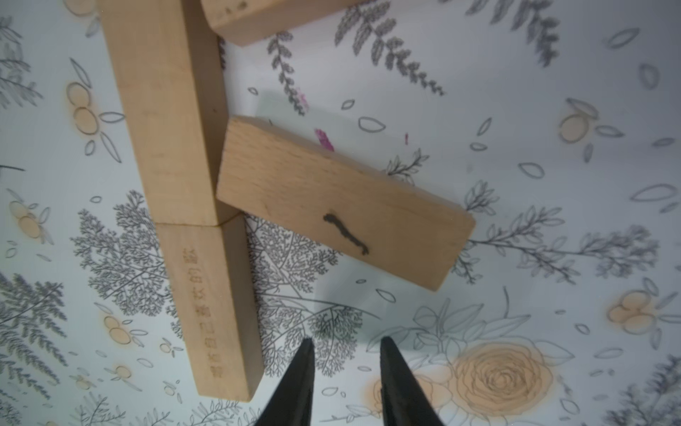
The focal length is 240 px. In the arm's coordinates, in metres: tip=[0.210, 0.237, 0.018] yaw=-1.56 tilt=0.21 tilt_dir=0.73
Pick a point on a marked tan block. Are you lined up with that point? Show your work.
Marked tan block: pixel (287, 181)
Going straight down, the gripper lands at: (347, 335)
Error right in the image: about -0.016 m
Error up in the image: about 0.064 m
Image right, in the arm's axes = (cos(yaw), sin(yaw)) = (cos(-1.56), sin(-1.56)) = (0.011, -1.000)
Image up, in the arm's axes = (-sin(yaw), cos(yaw)) = (1.000, 0.011)
Move = error right * image right + error up * image up = -0.016 * (0.011, -1.000) + 0.064 * (1.000, 0.011) = (0.064, 0.017) m
Goal = tip + move = (0.210, 0.237) + (0.064, 0.017) = (0.274, 0.254) m
Length of the move = sqrt(0.064^2 + 0.017^2) = 0.066 m
Lined up (within 0.02 m)? 0.066 >= 0.02, so no
